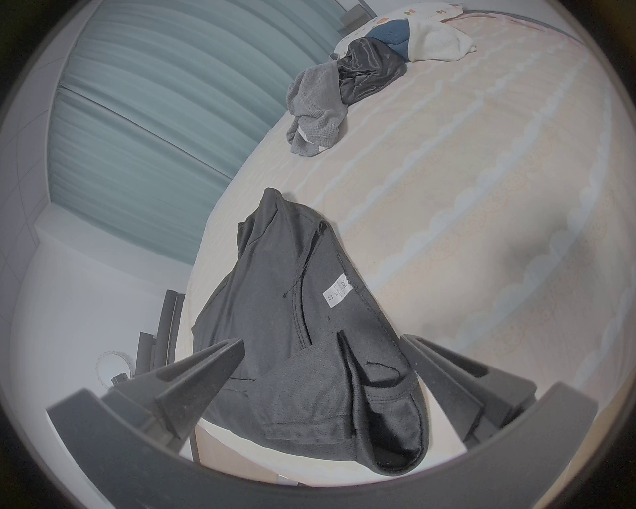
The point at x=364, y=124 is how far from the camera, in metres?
0.239 metres
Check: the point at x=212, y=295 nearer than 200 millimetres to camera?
nope
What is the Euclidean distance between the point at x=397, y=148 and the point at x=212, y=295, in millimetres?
519 millimetres
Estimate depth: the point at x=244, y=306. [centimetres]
27.7 centimetres
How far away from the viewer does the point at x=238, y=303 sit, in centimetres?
29.7 centimetres
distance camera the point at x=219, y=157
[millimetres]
1243 millimetres
